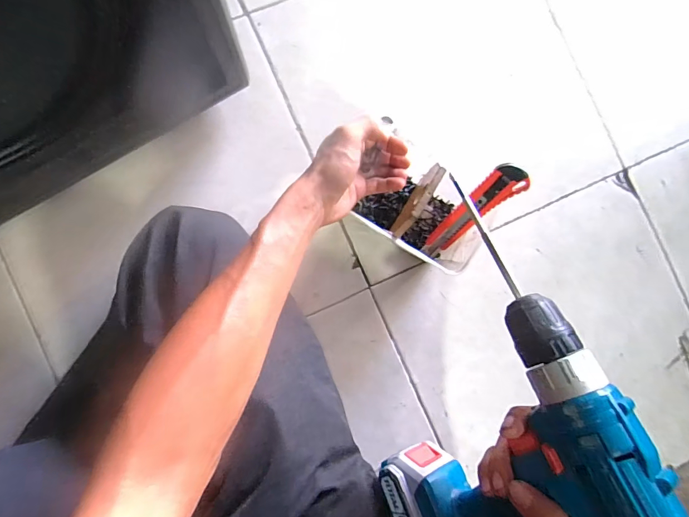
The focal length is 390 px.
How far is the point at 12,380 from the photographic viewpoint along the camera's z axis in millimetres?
471

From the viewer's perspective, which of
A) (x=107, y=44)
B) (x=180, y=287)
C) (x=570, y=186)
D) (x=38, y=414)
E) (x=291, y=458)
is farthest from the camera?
(x=570, y=186)

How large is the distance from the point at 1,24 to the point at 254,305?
355mm

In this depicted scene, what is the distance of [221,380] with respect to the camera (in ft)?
0.874

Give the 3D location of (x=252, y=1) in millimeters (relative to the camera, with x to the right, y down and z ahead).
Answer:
(-124, -341, 522)

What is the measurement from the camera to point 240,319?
284 millimetres

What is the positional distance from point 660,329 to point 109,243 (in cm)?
74.3

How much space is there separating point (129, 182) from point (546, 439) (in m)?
0.510

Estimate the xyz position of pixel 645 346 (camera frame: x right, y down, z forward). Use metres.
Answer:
(0.413, 0.121, 0.539)

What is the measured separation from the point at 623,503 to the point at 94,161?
585mm

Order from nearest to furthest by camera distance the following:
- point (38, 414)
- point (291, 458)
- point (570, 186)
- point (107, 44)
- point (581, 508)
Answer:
point (581, 508)
point (291, 458)
point (107, 44)
point (38, 414)
point (570, 186)

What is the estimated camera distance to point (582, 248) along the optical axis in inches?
21.47

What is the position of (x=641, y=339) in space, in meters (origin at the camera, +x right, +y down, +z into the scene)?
(0.406, 0.110, 0.538)

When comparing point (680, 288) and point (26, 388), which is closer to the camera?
point (26, 388)

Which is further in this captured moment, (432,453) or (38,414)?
(38,414)

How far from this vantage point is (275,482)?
1.024 ft

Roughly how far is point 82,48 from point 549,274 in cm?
61.9

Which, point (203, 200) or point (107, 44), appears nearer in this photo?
point (107, 44)

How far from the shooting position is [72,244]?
18.61 inches

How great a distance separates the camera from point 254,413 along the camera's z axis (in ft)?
1.067

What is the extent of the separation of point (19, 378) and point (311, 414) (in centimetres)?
38.3

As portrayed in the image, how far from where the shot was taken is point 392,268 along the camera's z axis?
0.517 meters

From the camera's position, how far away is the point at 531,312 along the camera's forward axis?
0.288m
